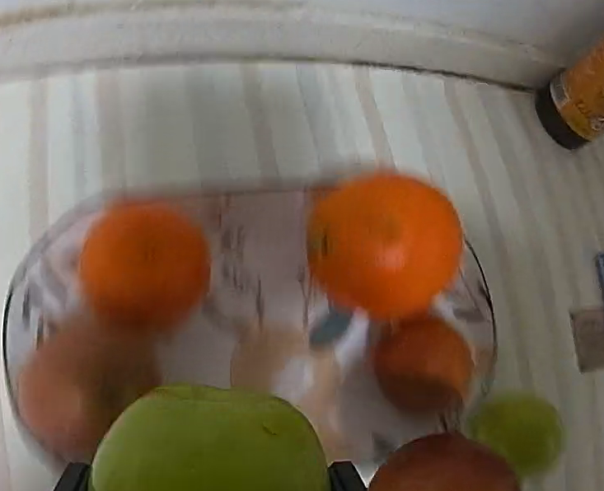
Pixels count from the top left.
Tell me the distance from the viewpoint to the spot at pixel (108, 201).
That's 0.278 m.
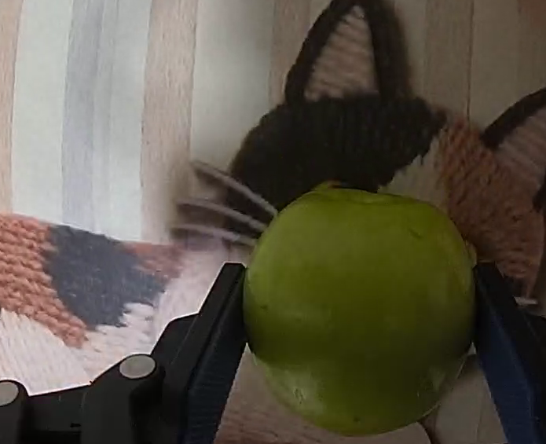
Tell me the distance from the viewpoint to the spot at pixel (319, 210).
That's 0.103 m.
